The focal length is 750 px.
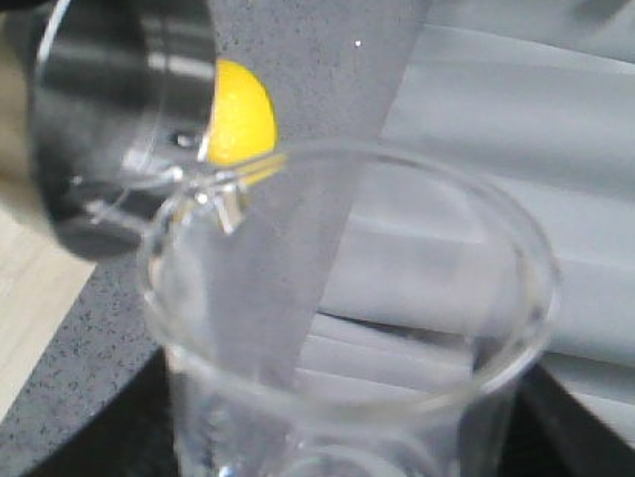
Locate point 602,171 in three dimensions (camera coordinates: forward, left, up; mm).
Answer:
(717, -275, 65)

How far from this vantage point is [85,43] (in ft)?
0.366

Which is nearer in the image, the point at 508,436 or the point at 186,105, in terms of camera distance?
the point at 508,436

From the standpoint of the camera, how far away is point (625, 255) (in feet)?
2.236

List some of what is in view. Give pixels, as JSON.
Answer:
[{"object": "clear glass beaker", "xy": [341, 365]}]

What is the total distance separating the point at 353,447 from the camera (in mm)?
85

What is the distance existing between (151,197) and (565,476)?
0.246 feet

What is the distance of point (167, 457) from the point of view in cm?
9.8

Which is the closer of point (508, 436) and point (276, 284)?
point (508, 436)

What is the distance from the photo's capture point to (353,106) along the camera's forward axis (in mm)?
674

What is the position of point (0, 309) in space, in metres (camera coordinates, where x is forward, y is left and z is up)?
(0.286, 0.117, -0.026)

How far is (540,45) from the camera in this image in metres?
0.787

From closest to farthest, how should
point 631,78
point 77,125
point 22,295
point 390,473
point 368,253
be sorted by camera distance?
point 390,473 < point 77,125 < point 368,253 < point 22,295 < point 631,78

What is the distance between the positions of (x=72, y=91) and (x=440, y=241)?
0.060 metres

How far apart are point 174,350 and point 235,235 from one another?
2.2 centimetres

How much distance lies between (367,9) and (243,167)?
591mm

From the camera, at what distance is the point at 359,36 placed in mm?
652

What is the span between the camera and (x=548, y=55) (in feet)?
2.538
